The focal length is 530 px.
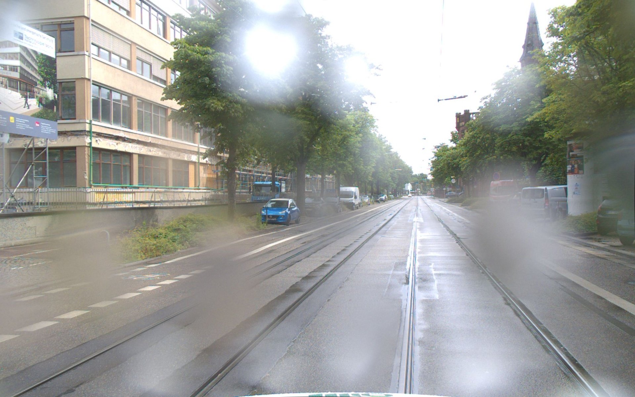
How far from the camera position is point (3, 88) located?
54.2ft

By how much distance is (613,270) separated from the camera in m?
10.5

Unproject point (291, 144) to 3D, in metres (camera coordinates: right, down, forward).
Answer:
(-1.86, -2.96, 32.36)

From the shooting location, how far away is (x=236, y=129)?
22670 mm

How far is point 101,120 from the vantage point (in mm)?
36544

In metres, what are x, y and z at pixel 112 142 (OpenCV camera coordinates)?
(-14.88, -3.59, 37.81)

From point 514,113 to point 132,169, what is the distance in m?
29.9

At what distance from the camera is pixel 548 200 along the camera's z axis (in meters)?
27.9

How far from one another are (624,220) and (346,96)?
65.9ft

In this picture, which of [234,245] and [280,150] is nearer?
[234,245]

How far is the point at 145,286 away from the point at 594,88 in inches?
803

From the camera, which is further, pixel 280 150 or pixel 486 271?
pixel 280 150

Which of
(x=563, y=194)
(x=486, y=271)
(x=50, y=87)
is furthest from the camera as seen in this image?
(x=563, y=194)

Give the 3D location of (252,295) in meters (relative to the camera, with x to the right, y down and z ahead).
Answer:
(-1.11, 1.51, 8.40)

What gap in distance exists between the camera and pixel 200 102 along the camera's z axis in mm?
20870

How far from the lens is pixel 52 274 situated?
1199 cm

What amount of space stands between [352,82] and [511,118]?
57.1 ft

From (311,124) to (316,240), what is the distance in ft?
54.4

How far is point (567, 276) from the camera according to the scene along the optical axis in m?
9.92

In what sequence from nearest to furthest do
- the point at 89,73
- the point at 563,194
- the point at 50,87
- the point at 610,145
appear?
the point at 50,87
the point at 610,145
the point at 563,194
the point at 89,73

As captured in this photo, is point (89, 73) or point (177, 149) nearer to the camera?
point (89, 73)

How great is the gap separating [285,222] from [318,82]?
9772mm

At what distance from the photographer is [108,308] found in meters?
7.81
